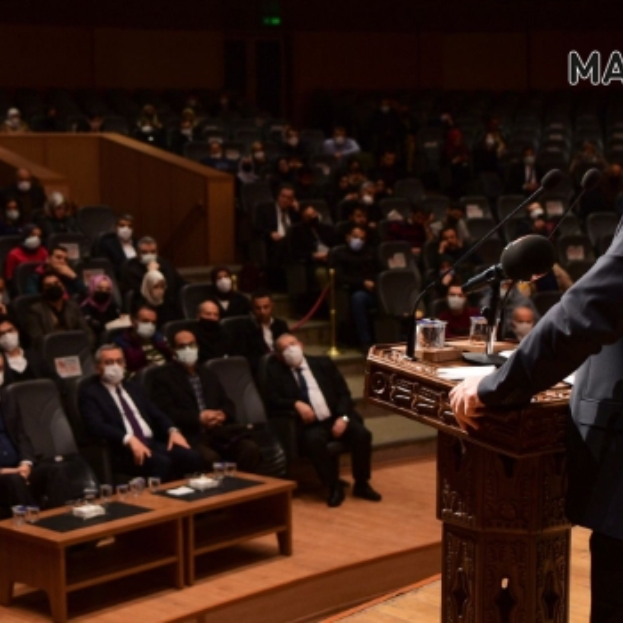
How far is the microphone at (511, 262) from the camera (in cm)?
186.7
